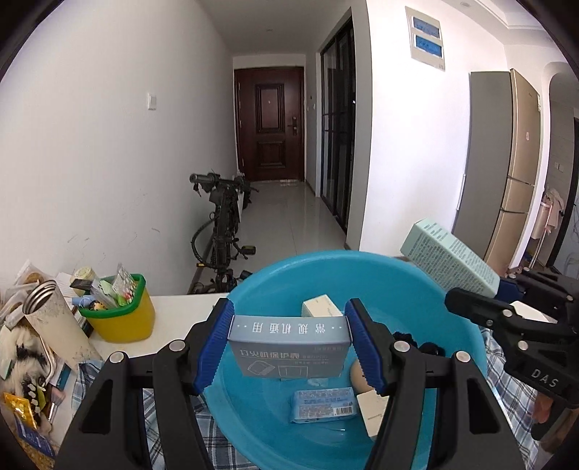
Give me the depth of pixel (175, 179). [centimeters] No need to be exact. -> 126 cm
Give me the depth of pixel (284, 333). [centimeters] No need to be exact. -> 10 cm
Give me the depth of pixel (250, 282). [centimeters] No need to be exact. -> 31 cm
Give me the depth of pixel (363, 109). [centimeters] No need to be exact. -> 127 cm
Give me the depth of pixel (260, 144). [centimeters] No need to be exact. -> 369 cm
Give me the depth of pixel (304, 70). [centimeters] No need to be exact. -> 303 cm
